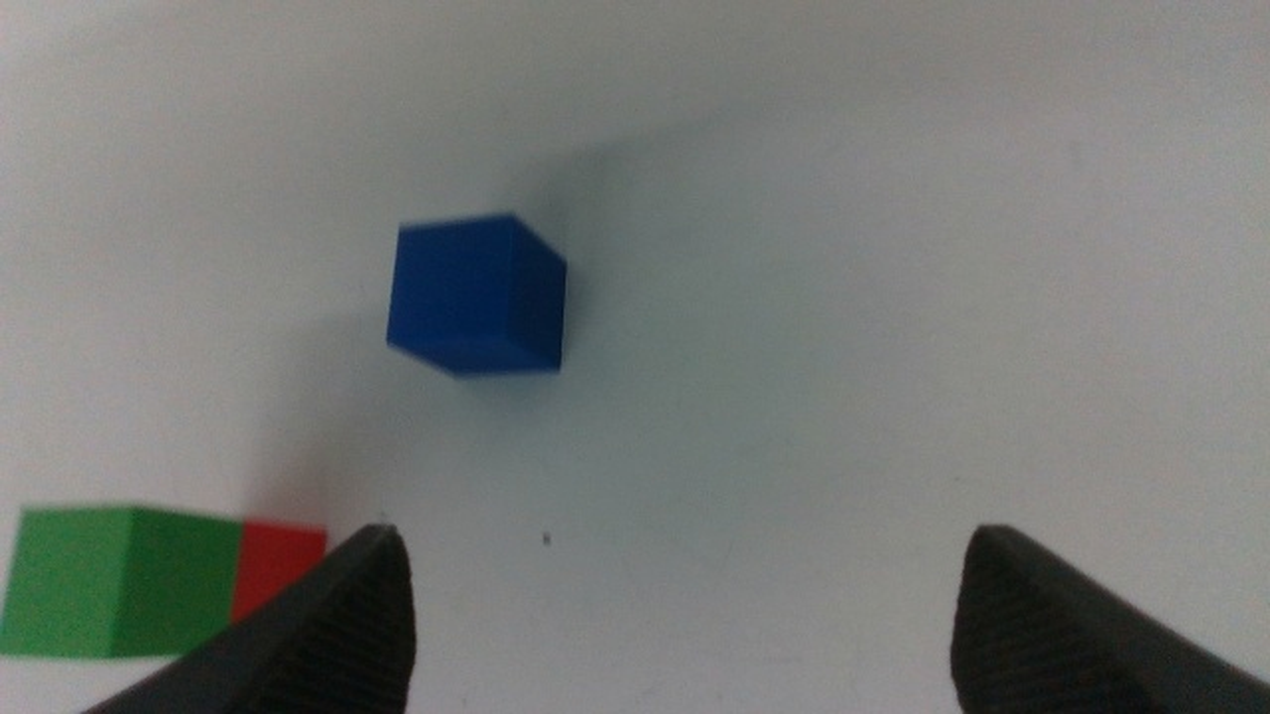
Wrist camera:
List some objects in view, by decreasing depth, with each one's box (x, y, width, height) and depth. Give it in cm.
1. blue cube: [387, 214, 181, 163]; 33.5 cm
2. green block: [0, 506, 242, 150]; 28.2 cm

